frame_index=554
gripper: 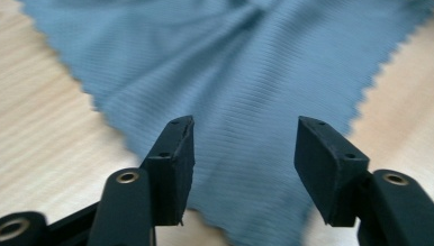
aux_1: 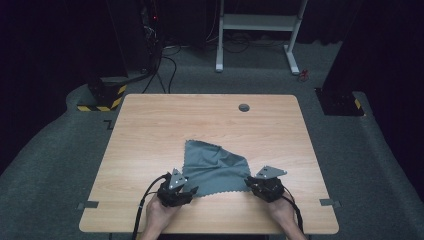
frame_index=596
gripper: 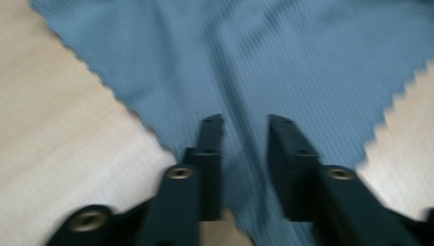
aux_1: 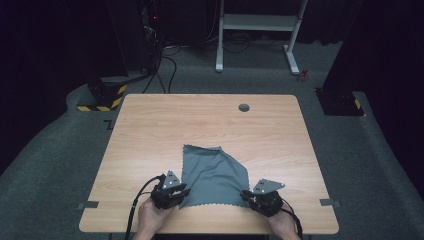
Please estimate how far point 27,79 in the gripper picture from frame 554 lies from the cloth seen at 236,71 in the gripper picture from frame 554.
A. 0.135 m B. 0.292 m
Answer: A. 0.135 m
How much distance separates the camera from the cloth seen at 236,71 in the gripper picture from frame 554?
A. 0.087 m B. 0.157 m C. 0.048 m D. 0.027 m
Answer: B. 0.157 m
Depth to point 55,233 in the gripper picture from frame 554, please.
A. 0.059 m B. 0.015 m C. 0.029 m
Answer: A. 0.059 m
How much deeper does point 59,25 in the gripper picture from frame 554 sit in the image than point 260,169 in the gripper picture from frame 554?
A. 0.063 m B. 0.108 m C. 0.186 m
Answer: A. 0.063 m
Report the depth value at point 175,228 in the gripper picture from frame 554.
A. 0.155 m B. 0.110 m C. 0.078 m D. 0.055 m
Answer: B. 0.110 m
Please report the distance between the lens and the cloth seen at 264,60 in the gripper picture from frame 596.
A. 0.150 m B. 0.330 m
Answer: A. 0.150 m
